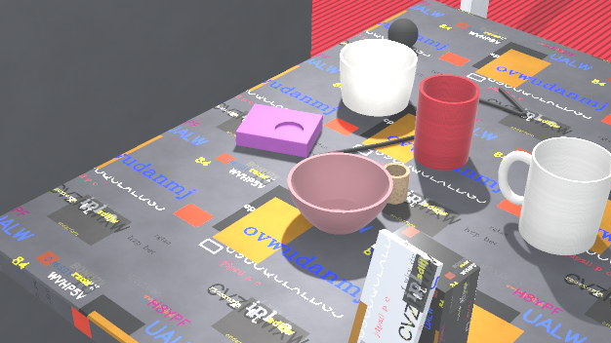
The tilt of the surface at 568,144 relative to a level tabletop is 90°.
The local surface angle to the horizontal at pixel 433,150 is 88°.
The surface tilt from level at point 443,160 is 88°.
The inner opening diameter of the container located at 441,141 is 61 millimetres.
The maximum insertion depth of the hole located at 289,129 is 4 millimetres.
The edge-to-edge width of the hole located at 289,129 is 34 millimetres.
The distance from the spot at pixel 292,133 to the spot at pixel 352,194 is 133 millimetres.
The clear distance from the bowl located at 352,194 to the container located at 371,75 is 157 millimetres.
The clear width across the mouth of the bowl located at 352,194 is 102 millimetres.
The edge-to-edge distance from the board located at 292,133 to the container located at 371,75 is 55 millimetres.
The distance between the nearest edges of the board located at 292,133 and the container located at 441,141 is 115 millimetres.
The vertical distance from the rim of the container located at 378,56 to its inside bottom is 58 millimetres.
